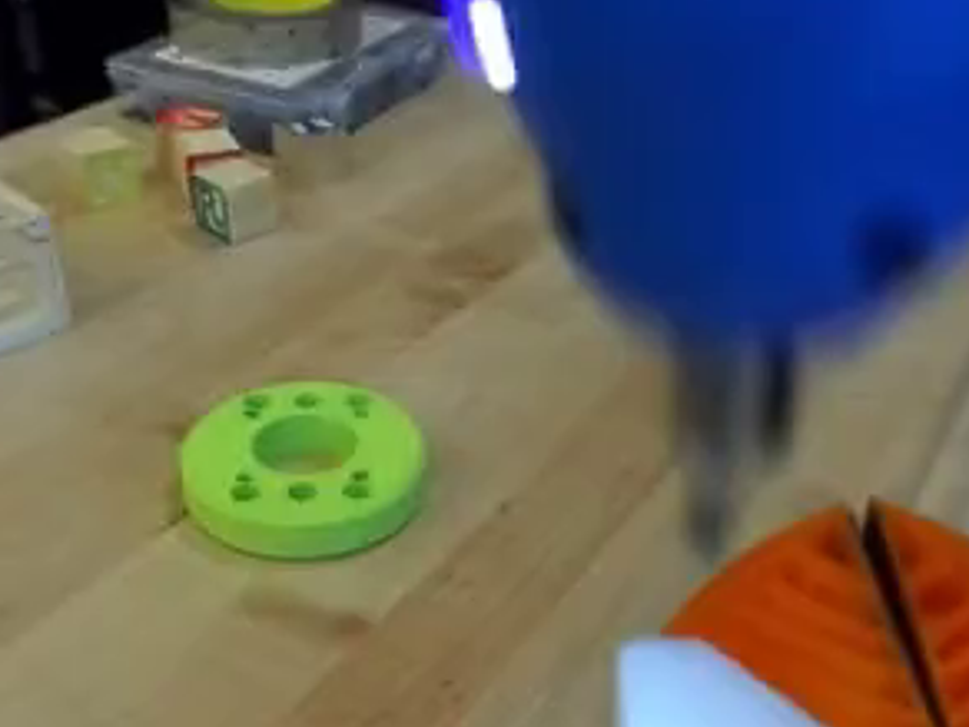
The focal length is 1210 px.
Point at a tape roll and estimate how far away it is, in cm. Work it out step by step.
Location: (253, 18)
Endpoints: (170, 18), (360, 18)
Apparent span = 360 - 170 = 190 px
Physical span ≈ 10.9 cm
Distance = focal length · physical span / apparent span = 1210 · 10.9 / 190 = 69.4 cm
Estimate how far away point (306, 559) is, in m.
0.419
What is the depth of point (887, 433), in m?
0.510
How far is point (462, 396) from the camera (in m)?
0.509
